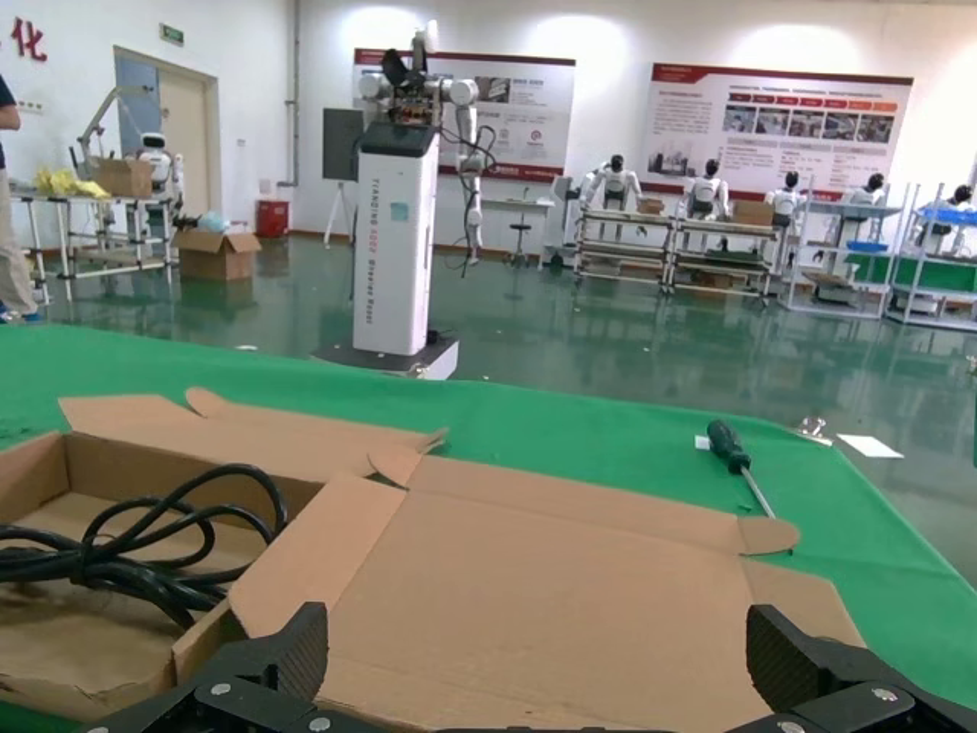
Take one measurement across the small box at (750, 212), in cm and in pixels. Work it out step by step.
Physical size ≈ 38.0 cm
Edges: (735, 211), (773, 215)
Size in the image = √((773 - 735)² + (215 - 211)²) = 38 px
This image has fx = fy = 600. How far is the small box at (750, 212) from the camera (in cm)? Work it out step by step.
Distance = focal length · physical size / size in the image = 600 · 38.0 / 38 = 600.0 cm
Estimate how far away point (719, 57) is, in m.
6.127
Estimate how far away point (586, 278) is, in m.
6.512
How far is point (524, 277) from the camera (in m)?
6.293
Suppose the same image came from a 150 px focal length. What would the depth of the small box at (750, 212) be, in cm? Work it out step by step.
Distance = focal length · physical size / size in the image = 150 · 38.0 / 38 = 150.0 cm
